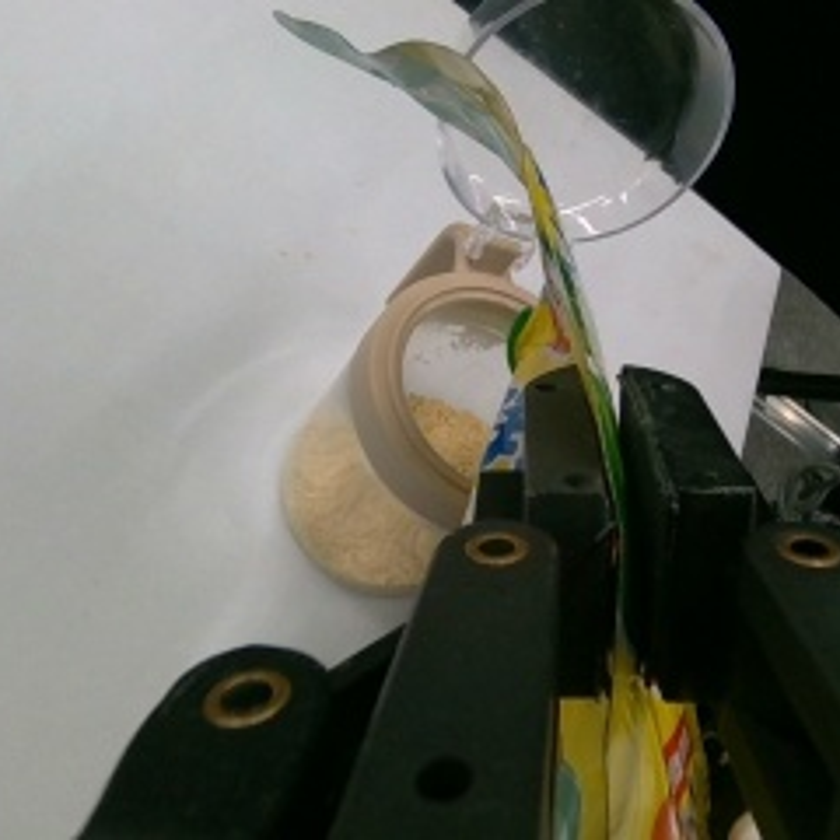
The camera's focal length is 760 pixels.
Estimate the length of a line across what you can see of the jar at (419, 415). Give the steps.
Physical span: about 12.0 cm
Endpoints: (322, 566), (514, 269)
Span in pixels = sqrt((514 - 322)^2 + (566 - 269)^2) = 354 px
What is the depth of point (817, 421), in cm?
153.0
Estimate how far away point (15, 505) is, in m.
0.228
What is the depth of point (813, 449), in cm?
151.8
